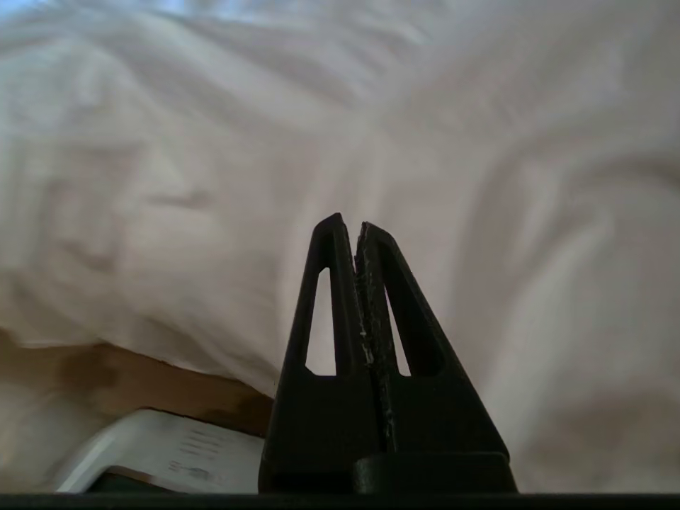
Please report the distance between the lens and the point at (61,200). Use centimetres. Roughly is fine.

49

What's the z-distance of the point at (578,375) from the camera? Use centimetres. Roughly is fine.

27

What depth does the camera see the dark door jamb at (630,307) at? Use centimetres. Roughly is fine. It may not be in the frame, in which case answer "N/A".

N/A

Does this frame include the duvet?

yep

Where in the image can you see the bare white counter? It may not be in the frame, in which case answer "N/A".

N/A

